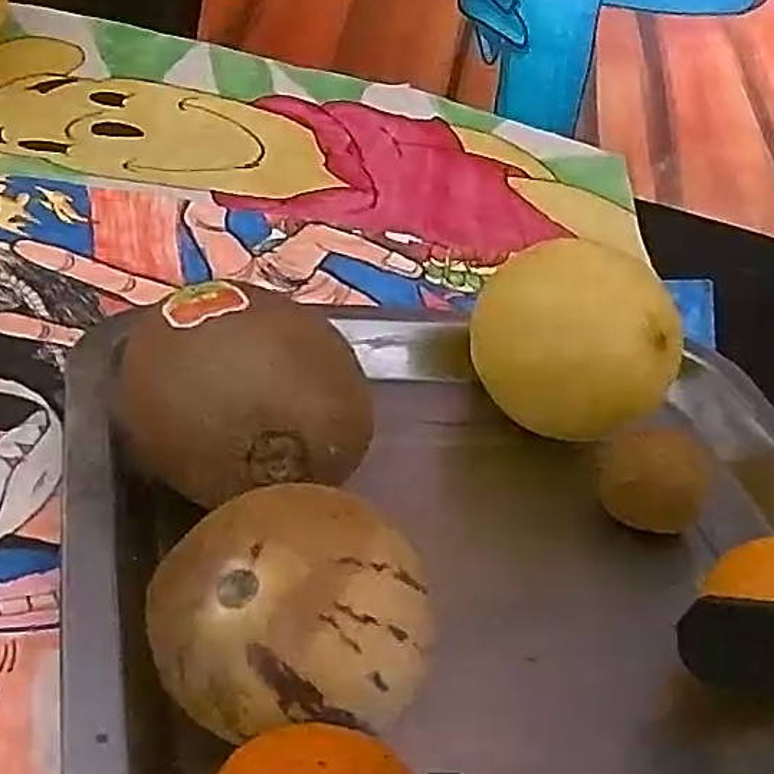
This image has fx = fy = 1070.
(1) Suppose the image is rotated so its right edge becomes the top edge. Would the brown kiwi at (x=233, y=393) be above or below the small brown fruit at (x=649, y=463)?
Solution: below
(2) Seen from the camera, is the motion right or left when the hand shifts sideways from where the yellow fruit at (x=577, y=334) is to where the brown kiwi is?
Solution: left
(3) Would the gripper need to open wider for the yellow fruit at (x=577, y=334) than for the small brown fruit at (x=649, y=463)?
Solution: yes
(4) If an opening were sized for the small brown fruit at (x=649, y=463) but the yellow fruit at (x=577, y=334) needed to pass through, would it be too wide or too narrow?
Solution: too narrow
